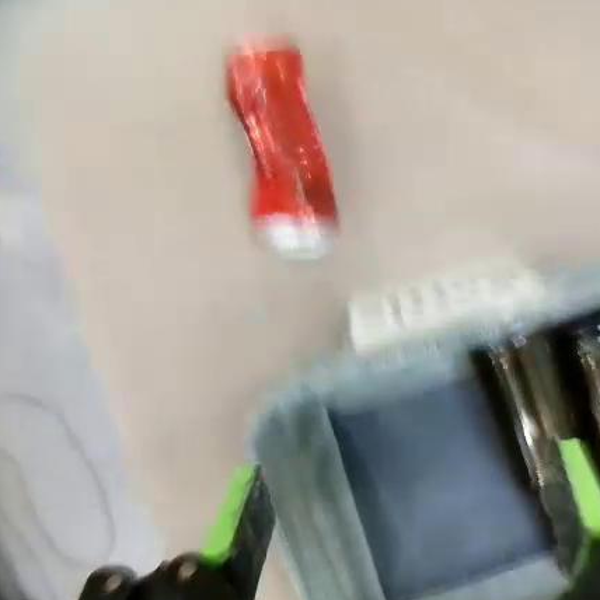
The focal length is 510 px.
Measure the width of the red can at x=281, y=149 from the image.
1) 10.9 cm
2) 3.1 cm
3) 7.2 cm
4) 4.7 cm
4

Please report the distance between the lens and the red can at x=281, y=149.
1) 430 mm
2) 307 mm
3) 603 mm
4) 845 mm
2

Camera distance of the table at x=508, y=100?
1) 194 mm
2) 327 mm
2

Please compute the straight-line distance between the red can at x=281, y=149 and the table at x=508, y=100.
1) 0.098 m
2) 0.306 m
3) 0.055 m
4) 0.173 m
4

